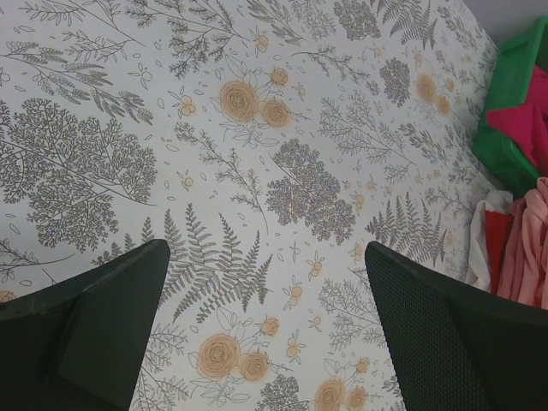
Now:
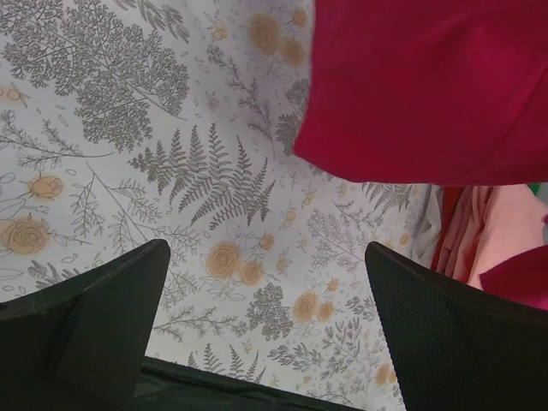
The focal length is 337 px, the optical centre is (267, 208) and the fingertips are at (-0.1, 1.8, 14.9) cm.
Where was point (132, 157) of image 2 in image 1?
[97, 255]
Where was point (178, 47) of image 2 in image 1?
[141, 131]
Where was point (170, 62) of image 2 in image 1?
[133, 147]
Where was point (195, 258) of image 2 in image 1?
[182, 358]
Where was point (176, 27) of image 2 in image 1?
[137, 111]
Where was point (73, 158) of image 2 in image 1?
[27, 268]
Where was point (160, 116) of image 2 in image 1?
[126, 207]
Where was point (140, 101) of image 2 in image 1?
[102, 194]
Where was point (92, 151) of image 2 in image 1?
[50, 257]
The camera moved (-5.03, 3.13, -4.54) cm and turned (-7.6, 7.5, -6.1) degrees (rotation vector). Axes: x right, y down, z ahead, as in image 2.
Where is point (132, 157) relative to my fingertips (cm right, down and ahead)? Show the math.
Same point in image 1: (97, 255)
Lens distortion: small
With the camera's turn undone = (97, 255) rotated by (7.6, -7.5, 6.1) degrees = (37, 190)
Shift in x = 37 − 132 = -95 px
Pixels from centre = 37 − 267 = -230 px
Depth = (focal length × move right − pixels from centre × move ahead) / shift = (337 × (-5.03) − (-230) × (-4.54)) / (-95) = (-1695.11 − 1044.2) / (-95) = -2739.31 / (-95) = 28.8 cm
Right of the camera = (x − centre x) × depth / focal length = (132 − 267) × 28.8 / 337 = -11.5 cm
Down from the camera = (y − centre y) × depth / focal length = (157 − 208) × 28.8 / 337 = -4.4 cm
Offset = (right, down, depth) − fingertips = (-11.5, -4.4, 28.8) − (-0.1, 1.8, 14.9) = (-11.4, -6.2, 13.9) cm
If I closed now, would that point be between the fingertips? no
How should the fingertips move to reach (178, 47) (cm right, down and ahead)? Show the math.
Same point in image 1: (141, 131)
Lens distortion: small
With the camera's turn undone = (141, 131) rotated by (7.6, -7.5, 6.1) degrees = (93, 59)
Shift in x = 93 − 178 = -85 px
Pixels from centre = 93 − 267 = -174 px
Depth = (focal length × move right − pixels from centre × move ahead) / shift = (337 × (-5.03) − (-174) × (-4.54)) / (-85) = (-1695.11 − 789.96) / (-85) = -2485.07 / (-85) = 29.2 cm
Right of the camera ≈ -7.8 cm
Down from the camera ≈ -14.2 cm
Offset = (right, down, depth) − fingertips = (-7.8, -14.2, 29.2) − (-0.1, 1.8, 14.9) = (-7.7, -16.0, 14.3) cm
If I closed now, would that point be between the fingertips? no
